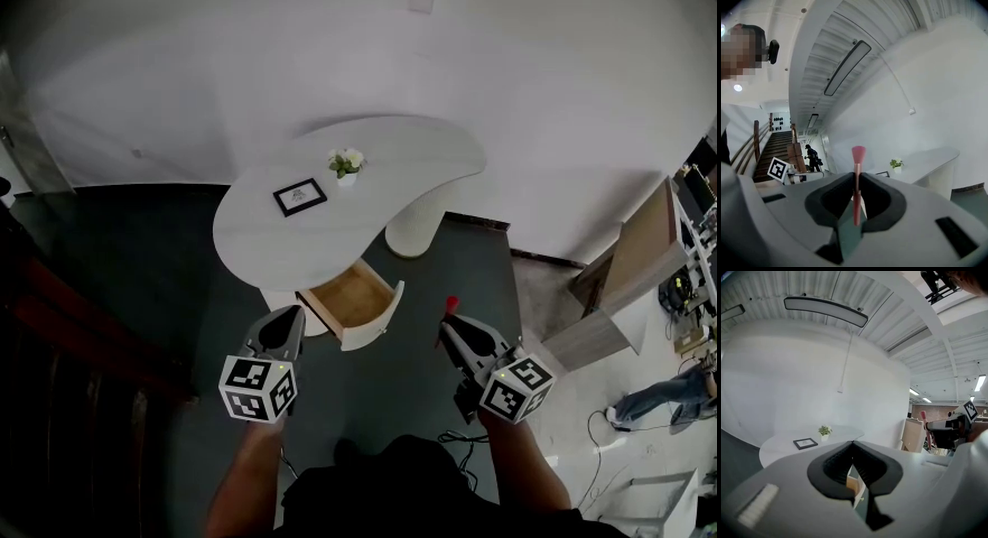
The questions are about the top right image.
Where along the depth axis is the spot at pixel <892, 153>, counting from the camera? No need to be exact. 4 feet.
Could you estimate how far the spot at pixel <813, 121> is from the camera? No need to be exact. 9 feet.
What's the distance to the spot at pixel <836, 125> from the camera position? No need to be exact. 8 feet.
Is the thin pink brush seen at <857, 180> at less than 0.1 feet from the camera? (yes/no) No.
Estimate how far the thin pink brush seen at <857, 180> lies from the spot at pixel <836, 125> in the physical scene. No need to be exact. 8 feet.
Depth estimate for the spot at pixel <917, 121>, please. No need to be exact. 3 feet.
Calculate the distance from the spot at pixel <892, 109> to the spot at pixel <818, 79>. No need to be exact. 5 feet.
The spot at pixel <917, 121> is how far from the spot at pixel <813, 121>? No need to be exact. 10 feet.
